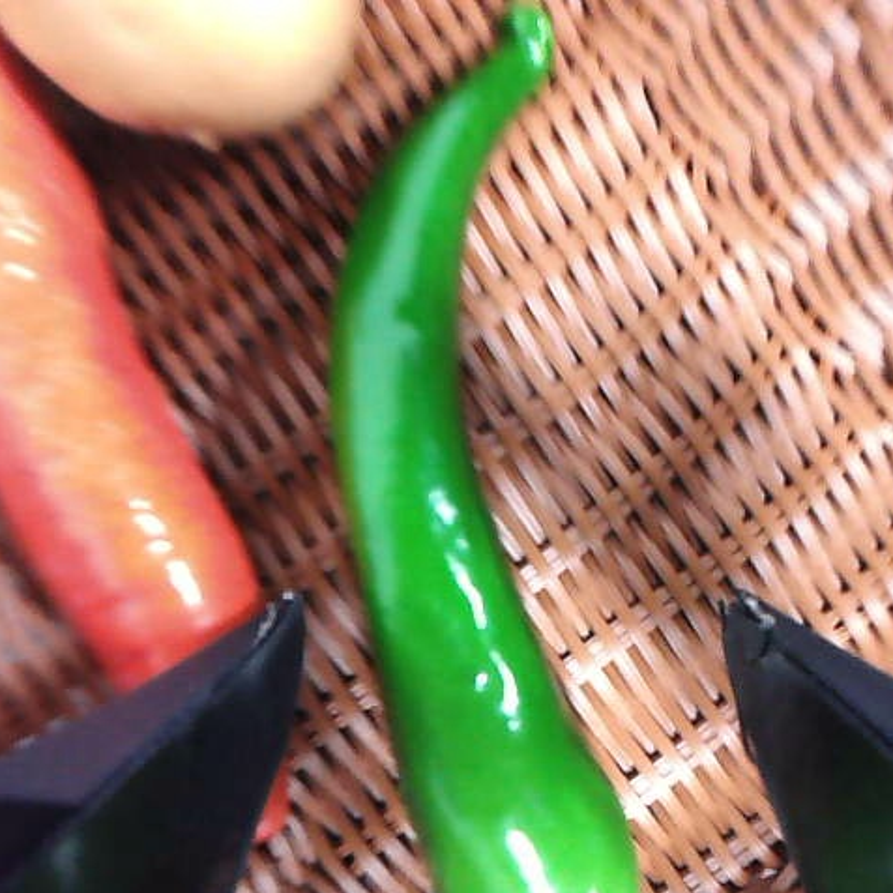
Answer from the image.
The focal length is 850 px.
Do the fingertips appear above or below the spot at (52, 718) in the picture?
In the picture, the fingertips are above the spot at (52, 718).
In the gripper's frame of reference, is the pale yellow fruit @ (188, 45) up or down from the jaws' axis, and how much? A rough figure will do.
The up/down offset of the pale yellow fruit @ (188, 45) from the tool axis, in the tool frame, is 8 cm up.
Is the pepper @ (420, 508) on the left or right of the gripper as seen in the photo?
For the pepper @ (420, 508), it's left.
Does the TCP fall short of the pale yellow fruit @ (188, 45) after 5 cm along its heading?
no
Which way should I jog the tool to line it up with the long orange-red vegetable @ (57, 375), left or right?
Pretty sure it's left.
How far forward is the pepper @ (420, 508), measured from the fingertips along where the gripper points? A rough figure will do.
1 cm in the pointing direction.
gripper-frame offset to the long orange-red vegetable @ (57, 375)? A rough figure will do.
Move 7 cm to the left, 4 cm up and 1 cm forward.
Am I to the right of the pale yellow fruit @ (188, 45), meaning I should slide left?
yes
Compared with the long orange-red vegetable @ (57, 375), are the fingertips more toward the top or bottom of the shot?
The fingertips are closer to the bottom edge than the long orange-red vegetable @ (57, 375).
